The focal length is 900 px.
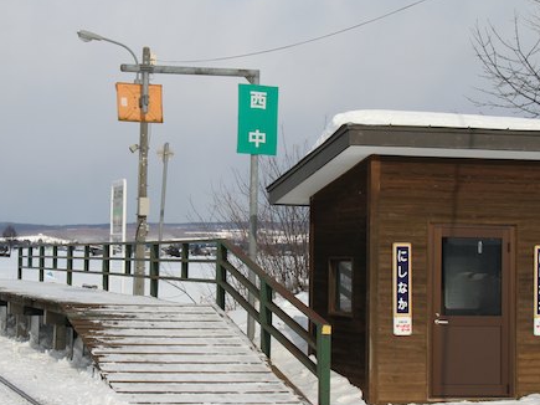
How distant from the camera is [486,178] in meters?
11.9

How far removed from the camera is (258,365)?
1170 cm

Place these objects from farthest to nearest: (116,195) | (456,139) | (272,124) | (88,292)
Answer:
(116,195), (88,292), (272,124), (456,139)

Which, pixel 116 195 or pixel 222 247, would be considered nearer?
pixel 222 247

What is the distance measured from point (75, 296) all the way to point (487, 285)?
7.88m

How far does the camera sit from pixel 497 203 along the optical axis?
11.9m

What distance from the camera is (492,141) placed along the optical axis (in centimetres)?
1136

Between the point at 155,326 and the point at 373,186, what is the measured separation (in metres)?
3.81

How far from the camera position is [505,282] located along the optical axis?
11.9m

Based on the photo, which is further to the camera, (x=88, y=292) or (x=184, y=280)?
(x=88, y=292)

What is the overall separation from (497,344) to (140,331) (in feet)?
15.9

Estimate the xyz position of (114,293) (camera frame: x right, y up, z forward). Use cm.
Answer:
(-317, -186, 1813)

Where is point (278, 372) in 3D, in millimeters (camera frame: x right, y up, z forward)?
(112, -2179, 11502)

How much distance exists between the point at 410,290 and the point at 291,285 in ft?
61.1

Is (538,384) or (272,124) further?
(272,124)

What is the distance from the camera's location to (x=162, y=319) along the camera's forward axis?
43.4 feet

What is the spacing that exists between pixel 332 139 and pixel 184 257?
3916mm

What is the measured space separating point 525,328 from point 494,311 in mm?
465

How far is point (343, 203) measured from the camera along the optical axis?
1285 centimetres

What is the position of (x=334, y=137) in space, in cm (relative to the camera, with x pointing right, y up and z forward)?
(81, 82, 1145)

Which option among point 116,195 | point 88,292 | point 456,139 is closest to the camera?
point 456,139

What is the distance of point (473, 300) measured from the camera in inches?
468

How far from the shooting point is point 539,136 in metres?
11.5
